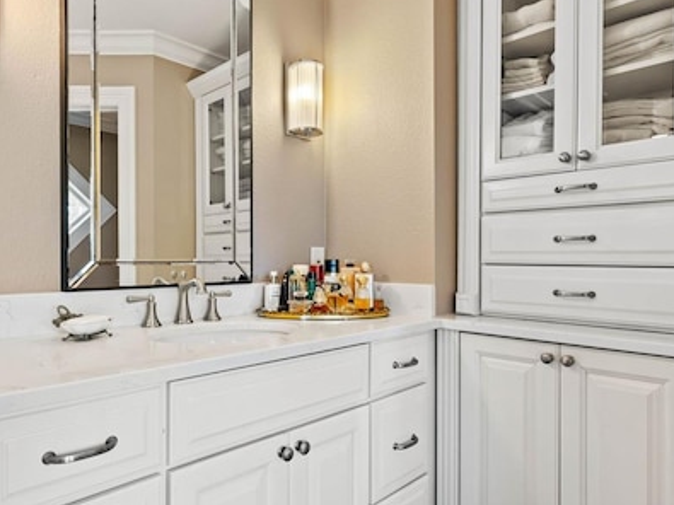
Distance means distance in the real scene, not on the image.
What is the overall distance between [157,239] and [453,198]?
1.06 meters

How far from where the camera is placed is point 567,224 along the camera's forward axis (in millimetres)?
1643

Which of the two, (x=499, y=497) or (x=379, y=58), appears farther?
(x=379, y=58)

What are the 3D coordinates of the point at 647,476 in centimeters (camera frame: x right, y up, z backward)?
(80, -58, -133)

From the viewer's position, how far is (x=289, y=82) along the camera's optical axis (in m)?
2.07

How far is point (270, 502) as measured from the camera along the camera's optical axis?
1.20m

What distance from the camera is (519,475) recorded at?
157 centimetres

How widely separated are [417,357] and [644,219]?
77cm

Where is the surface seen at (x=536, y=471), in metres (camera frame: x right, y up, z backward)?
(0.59, -0.66, -1.53)

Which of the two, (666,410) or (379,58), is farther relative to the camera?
(379,58)

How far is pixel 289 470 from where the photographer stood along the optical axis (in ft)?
4.05

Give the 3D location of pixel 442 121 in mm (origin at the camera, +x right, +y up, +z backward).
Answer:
(380, 469, -1888)

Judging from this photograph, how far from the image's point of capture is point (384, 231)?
2.00 metres

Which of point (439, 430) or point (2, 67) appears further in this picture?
point (439, 430)

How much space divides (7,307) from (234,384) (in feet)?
2.21

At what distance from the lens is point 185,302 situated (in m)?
1.64

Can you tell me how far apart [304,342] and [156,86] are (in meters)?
1.00

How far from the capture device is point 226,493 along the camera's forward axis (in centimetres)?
110

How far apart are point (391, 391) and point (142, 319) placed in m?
0.80

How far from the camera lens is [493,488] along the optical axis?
5.31ft

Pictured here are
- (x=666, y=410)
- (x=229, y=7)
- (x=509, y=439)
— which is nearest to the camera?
(x=666, y=410)

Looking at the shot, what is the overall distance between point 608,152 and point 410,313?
2.65 ft

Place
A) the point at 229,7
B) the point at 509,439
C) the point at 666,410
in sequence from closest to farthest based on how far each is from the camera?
the point at 666,410, the point at 509,439, the point at 229,7
